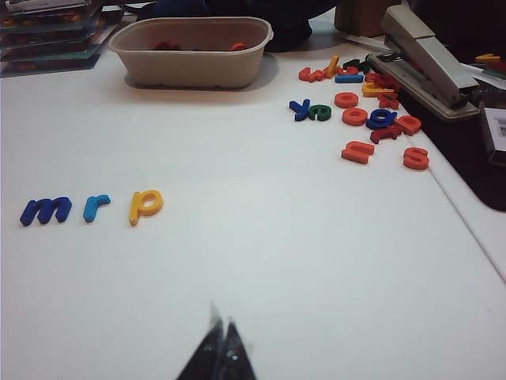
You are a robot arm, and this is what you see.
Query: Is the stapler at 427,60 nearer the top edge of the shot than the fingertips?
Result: yes
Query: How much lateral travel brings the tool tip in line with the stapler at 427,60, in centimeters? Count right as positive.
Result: 16.9
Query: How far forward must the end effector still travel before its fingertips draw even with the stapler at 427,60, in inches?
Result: 12.2
